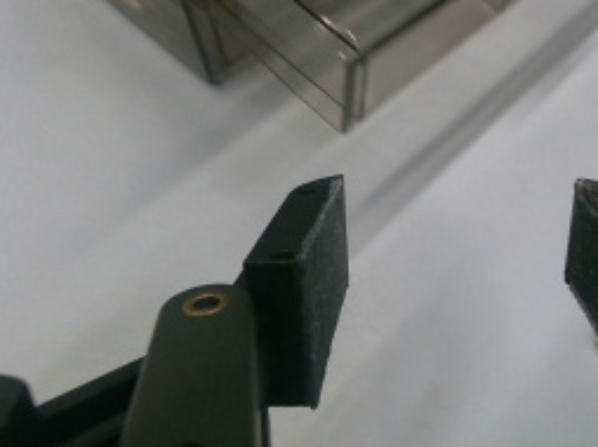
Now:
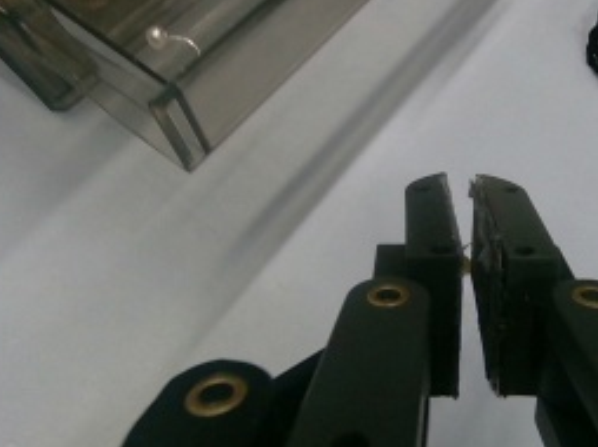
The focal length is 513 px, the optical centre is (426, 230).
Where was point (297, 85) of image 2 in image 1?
[414, 87]
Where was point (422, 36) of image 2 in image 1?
[522, 60]
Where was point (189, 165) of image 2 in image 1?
[346, 125]
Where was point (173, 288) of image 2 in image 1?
hidden
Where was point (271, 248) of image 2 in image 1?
[385, 217]
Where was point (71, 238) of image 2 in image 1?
[216, 188]
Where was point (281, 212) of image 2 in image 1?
[395, 189]
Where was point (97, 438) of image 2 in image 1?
hidden
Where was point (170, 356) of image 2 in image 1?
hidden
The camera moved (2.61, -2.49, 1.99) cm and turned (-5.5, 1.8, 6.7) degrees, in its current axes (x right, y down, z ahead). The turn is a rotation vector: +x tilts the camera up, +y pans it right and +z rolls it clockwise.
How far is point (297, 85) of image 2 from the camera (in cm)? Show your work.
Match in image 1: (414, 87)
Lens distortion: small
With the camera's turn undone = (414, 87) rotated by (5.5, -1.8, -6.7) degrees = (377, 36)
Parallax in x = 377 - 297 = 80 px
Pixels from centre = 377 - 426 = -49 px
Depth = (focal length * move right - pixels from centre * move ahead) / parallax = (513 * 2.61 - (-49) * 1.99) / 80 = (1338.93 - (-97.51)) / 80 = 1436.44 / 80 = 18.0 cm
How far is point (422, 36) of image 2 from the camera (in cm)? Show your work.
Match in image 1: (522, 60)
Lens distortion: small
With the camera's turn undone = (522, 60) rotated by (5.5, -1.8, -6.7) degrees = (485, -5)
Parallax in x = 485 - 422 = 63 px
Pixels from centre = 485 - 426 = 59 px
Depth = (focal length * move right - pixels from centre * move ahead) / parallax = (513 * 2.61 - 59 * 1.99) / 63 = (1338.93 - 117.41) / 63 = 1221.52 / 63 = 19.4 cm
